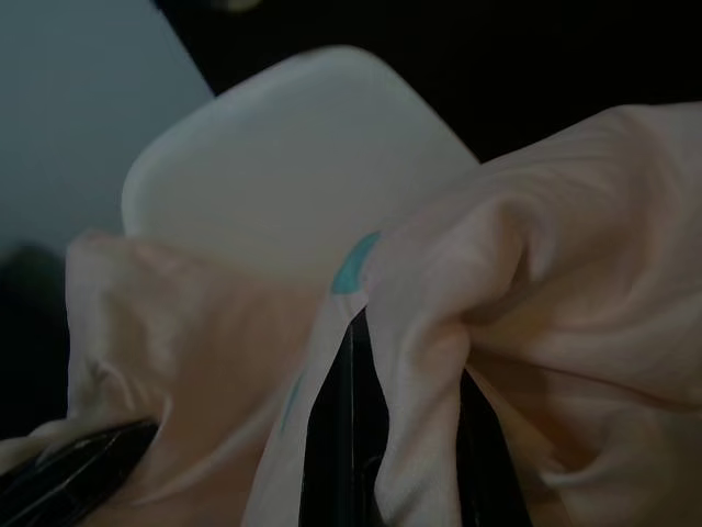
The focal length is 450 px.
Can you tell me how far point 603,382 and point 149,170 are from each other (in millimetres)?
354

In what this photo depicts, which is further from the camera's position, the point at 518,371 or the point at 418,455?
the point at 518,371

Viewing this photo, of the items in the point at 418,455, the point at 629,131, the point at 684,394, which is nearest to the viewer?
the point at 418,455

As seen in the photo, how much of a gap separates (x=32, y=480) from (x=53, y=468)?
0.038ft

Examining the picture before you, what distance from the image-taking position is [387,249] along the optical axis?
4.07 inches

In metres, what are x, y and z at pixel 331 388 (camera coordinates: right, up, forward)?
(-0.003, -0.023, 0.076)

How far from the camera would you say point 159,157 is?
14.03 inches

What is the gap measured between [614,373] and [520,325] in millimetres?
21

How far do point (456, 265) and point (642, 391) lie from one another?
2.03 inches

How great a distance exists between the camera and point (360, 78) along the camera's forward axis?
1.100ft

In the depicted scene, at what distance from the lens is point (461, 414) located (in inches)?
2.75

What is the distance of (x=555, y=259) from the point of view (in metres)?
0.09

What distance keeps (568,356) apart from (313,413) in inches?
2.10

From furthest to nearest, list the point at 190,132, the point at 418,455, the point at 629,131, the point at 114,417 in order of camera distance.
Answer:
the point at 190,132 > the point at 114,417 > the point at 629,131 > the point at 418,455

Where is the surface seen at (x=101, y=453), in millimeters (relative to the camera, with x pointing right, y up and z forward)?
(-90, -71, 161)

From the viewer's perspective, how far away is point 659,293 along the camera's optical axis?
0.09 metres

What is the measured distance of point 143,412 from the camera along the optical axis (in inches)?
7.30

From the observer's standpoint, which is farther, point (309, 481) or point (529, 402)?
point (529, 402)

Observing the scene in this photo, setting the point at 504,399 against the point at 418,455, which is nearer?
the point at 418,455

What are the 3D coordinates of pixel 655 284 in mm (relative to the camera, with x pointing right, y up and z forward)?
(65, -6, 94)

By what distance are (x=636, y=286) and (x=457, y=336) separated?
0.05m

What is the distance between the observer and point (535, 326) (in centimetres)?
9.1

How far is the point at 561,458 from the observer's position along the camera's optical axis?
0.09 metres
